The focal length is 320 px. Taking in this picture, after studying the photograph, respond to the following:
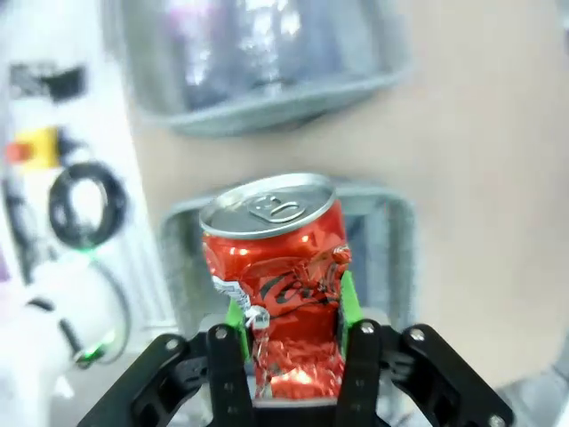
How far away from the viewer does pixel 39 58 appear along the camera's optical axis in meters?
0.425

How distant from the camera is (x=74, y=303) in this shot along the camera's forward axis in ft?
1.323

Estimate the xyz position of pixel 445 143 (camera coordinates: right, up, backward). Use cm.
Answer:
(17.7, 8.4, -31.9)

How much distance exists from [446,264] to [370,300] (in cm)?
10.3

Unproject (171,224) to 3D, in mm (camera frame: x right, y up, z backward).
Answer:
(-98, -4, -269)

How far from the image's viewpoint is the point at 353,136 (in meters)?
0.320

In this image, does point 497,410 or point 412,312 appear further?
point 412,312

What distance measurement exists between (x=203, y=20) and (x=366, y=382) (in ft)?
1.136

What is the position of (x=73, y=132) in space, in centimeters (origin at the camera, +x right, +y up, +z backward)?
(-36.4, 15.0, -46.1)

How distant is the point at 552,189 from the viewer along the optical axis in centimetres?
32.6

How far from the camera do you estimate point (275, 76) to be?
0.304 metres

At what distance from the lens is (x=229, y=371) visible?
91 mm

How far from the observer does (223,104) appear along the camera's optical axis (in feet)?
1.018

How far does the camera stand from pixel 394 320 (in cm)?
33.0

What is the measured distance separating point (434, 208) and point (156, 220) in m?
0.311

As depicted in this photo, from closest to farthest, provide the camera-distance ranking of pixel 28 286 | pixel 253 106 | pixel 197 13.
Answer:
pixel 253 106, pixel 197 13, pixel 28 286

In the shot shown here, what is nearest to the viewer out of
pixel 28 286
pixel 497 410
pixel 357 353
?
pixel 497 410

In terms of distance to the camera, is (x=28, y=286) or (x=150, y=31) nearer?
(x=150, y=31)

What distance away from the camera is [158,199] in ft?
1.111

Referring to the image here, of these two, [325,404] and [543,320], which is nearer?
[325,404]

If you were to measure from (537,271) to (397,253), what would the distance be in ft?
0.820

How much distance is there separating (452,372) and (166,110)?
0.963ft

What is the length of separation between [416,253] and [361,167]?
11.2cm
